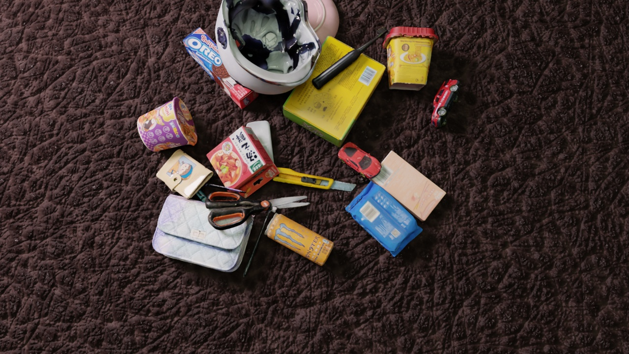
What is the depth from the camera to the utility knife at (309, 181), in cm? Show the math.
Opposite edges: (278, 174), (355, 187)
Physical size parallel to the image plane ≈ 17.6 cm
Apparent size = √((355 - 278)² + (187 - 174)²) = 78 px
Focal length ≈ 450 px
Depth = focal length · physical size / apparent size = 450 · 17.6 / 78 = 101.5 cm
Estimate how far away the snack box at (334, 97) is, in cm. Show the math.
Opposite edges: (352, 47), (305, 128)
Physical size parallel to the image plane ≈ 21.6 cm
Apparent size = √((352 - 305)² + (128 - 47)²) = 94 px
Depth = focal length · physical size / apparent size = 450 · 21.6 / 94 = 103.4 cm
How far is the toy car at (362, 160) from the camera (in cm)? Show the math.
Opposite edges: (341, 148), (378, 173)
Physical size parallel to the image plane ≈ 10.3 cm
Apparent size = √((378 - 341)² + (173 - 148)²) = 45 px
Depth = focal length · physical size / apparent size = 450 · 10.3 / 45 = 103.0 cm
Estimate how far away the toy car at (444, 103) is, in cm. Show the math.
Opposite edges: (455, 79), (434, 126)
Physical size parallel to the image plane ≈ 12.1 cm
Apparent size = √((455 - 434)² + (126 - 79)²) = 51 px
Depth = focal length · physical size / apparent size = 450 · 12.1 / 51 = 106.8 cm
